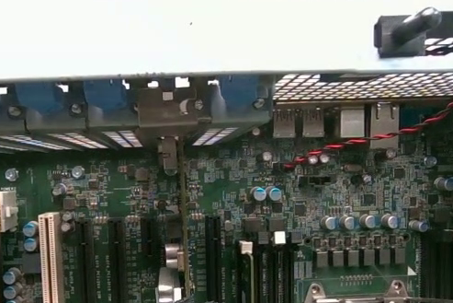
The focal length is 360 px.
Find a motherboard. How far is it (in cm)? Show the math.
Pixel: (290, 233)
Opposite edges: (2, 238), (419, 250)
Span in pixels = √((419 − 2)² + (250 − 238)²) = 417 px
True span ≈ 27.3 cm
Distance from the camera = focal length × true span ÷ span in pixels = 360 × 27.3 ÷ 417 = 23.6 cm
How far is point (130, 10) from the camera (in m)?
0.077
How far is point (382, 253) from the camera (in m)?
0.231
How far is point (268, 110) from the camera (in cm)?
12.1
